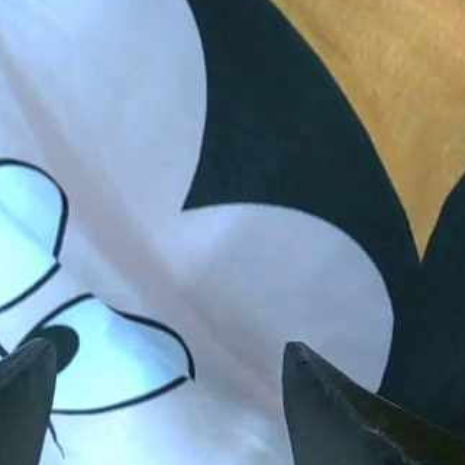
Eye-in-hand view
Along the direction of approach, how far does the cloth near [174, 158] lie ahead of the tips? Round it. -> The cloth near [174, 158]: 5 cm.
